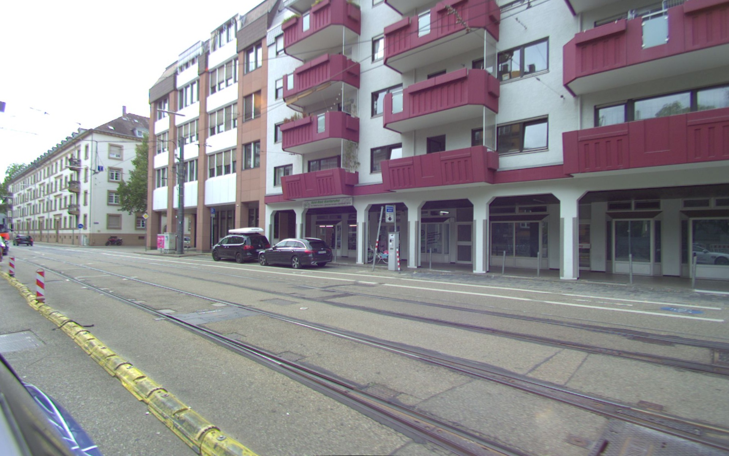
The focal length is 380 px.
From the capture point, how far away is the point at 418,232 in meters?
17.2

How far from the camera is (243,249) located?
22.0m

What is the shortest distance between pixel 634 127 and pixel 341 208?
545 inches

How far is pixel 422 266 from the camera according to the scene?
694 inches

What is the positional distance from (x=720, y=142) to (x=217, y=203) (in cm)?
2812

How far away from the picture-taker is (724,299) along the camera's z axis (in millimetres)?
9312

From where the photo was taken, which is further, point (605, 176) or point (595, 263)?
point (595, 263)

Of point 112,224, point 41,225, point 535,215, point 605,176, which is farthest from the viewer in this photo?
point 41,225

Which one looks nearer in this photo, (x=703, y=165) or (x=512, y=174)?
(x=703, y=165)

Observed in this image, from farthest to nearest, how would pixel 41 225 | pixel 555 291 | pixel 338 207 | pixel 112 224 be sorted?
pixel 41 225, pixel 112 224, pixel 338 207, pixel 555 291

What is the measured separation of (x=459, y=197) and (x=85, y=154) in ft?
189

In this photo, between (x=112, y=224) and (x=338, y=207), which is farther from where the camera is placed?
(x=112, y=224)

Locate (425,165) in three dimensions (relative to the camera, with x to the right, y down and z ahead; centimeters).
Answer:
(269, -240, 1520)

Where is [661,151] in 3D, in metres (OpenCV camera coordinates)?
(8.29, -2.01, 10.38)

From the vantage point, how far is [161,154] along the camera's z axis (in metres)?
37.5

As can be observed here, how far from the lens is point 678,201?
14.2 metres

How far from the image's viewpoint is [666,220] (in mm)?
14358

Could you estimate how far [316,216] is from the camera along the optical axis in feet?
90.4

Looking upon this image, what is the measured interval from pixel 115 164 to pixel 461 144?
53585mm

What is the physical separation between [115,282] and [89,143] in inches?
2008

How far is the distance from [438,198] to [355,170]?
5.06m

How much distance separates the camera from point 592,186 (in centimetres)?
1259

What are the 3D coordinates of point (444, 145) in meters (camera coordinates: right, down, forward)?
(3.67, -3.36, 16.18)
